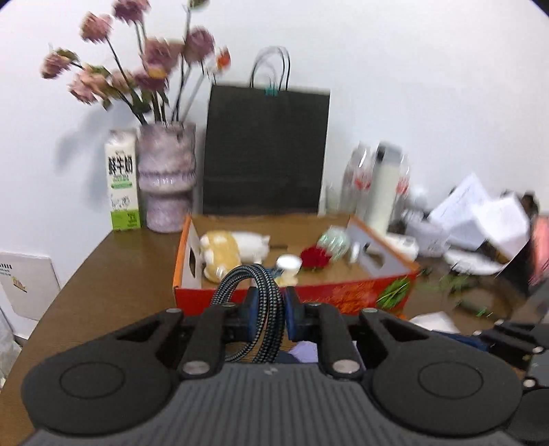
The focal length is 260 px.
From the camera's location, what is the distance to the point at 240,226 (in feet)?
1.559

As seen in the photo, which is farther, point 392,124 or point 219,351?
point 392,124

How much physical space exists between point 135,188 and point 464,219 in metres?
0.949

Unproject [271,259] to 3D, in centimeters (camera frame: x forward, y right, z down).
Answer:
(46.6, -0.2, 5.4)

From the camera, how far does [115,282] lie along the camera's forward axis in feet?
1.155

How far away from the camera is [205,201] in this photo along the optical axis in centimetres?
52.7

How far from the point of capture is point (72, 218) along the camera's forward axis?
59.3 cm

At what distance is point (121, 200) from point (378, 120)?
2.246ft

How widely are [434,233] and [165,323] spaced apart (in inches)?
23.66

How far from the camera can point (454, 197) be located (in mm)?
697

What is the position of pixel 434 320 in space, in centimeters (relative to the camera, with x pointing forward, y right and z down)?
(26.3, 20.6, 11.5)

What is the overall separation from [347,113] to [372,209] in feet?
0.857

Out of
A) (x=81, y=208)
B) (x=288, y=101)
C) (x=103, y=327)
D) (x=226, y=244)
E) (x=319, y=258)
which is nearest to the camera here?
(x=103, y=327)

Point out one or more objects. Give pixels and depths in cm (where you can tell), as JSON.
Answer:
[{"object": "coiled cable", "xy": [269, 297]}, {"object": "red box", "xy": [343, 295], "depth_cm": 30.0}]

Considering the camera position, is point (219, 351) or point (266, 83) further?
point (266, 83)

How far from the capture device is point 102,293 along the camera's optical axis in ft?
1.058

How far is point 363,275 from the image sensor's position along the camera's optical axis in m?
0.434

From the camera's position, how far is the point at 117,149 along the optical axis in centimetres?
46.1
